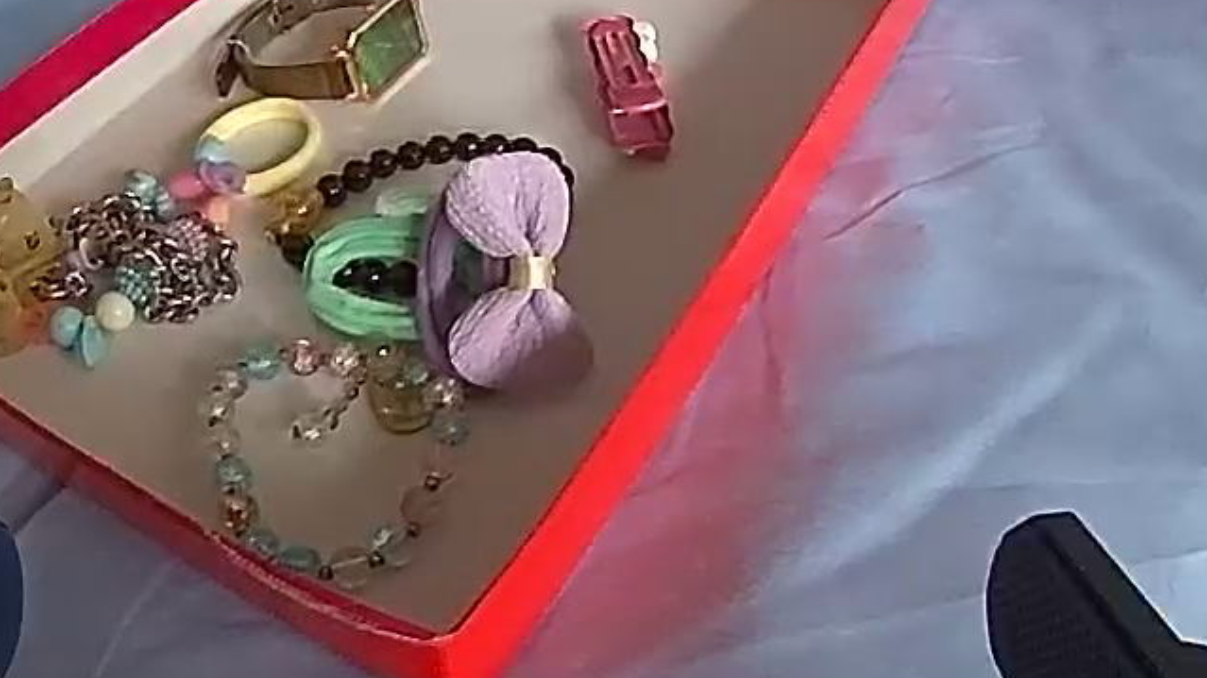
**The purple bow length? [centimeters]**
roughly 4.7 cm

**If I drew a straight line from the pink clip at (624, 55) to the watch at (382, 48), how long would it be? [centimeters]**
roughly 7.0 cm

